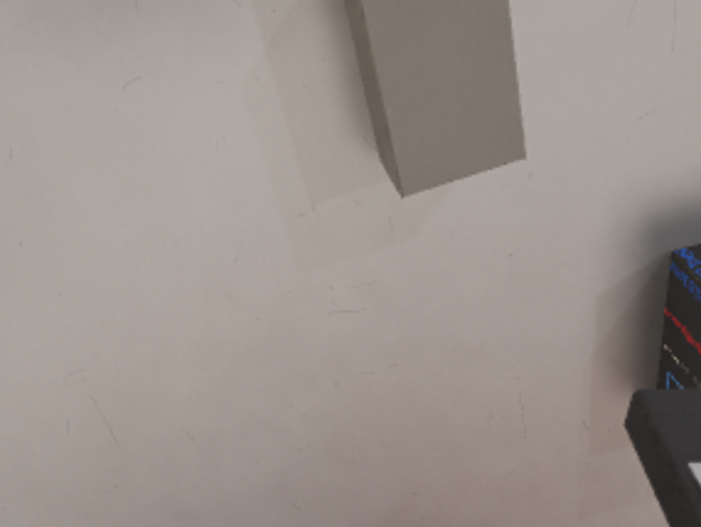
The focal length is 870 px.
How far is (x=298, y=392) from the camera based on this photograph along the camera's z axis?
304 millimetres

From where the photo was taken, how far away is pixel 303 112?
24.6 cm

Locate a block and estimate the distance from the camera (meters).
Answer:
(436, 48), 0.219 meters

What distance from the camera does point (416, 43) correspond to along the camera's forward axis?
0.713ft

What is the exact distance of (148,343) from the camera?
0.278m
